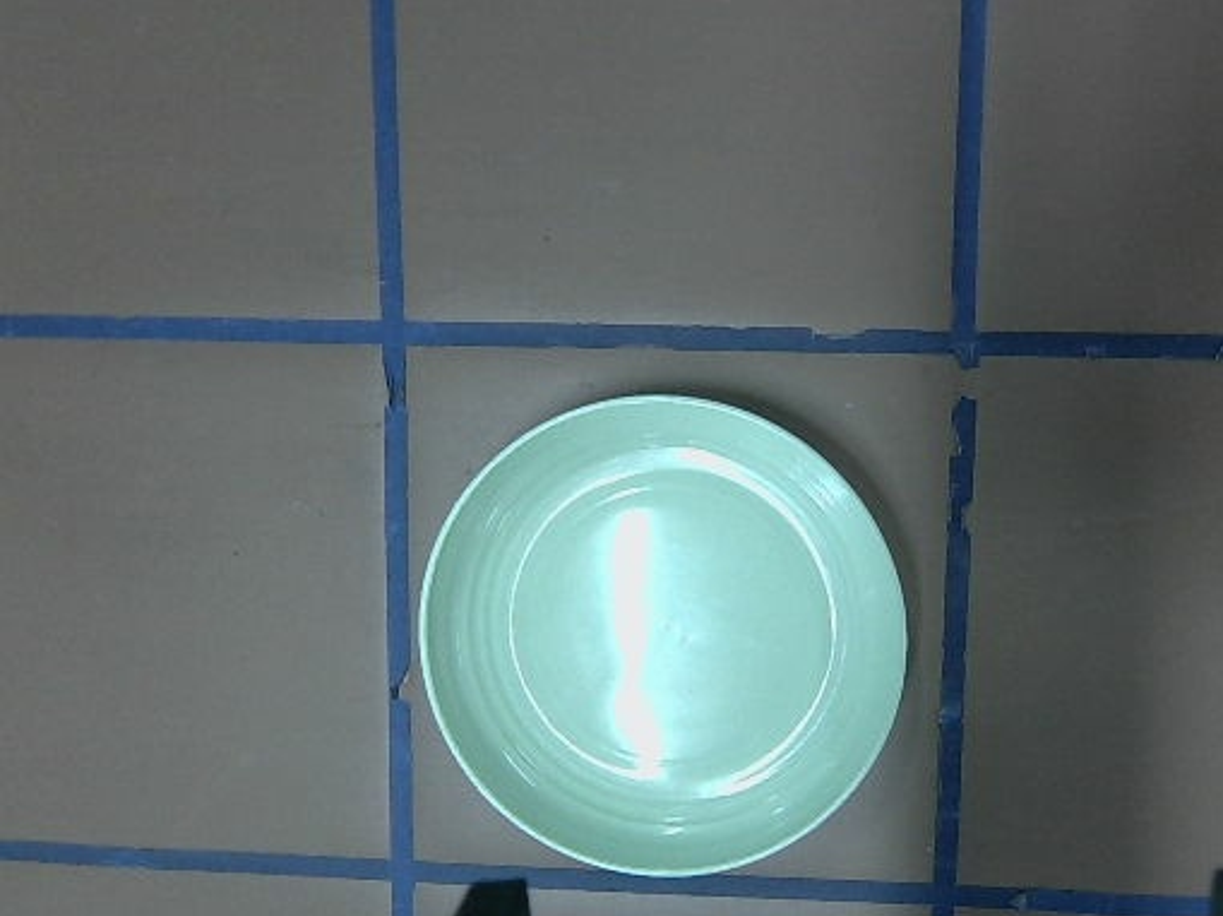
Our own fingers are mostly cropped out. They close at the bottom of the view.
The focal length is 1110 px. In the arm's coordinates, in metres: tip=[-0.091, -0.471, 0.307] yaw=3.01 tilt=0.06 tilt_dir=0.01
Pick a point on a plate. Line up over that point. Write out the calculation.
Plate: at (659, 628)
Spot straight below the gripper: (848, 552)
Error right in the image ≈ -0.081 m
Error up in the image ≈ -0.034 m
Image right, in the arm's axes = (cos(yaw), sin(yaw)) = (cos(3.01), sin(3.01)) = (-0.991, 0.131)
Image up, in the arm's axes = (-sin(yaw), cos(yaw)) = (-0.131, -0.991)
Move = error right · image right + error up · image up = -0.081 · (-0.991, 0.131) + (-0.034) · (-0.131, -0.991) = (0.085, 0.023) m
Target = tip + move = (-0.091, -0.471) + (0.085, 0.023) = (-0.006, -0.448) m
Length of the move = √(0.085² + 0.023²) = 0.088 m
Lined up already (within 0.02 m)? 0.088 ≥ 0.02, so no
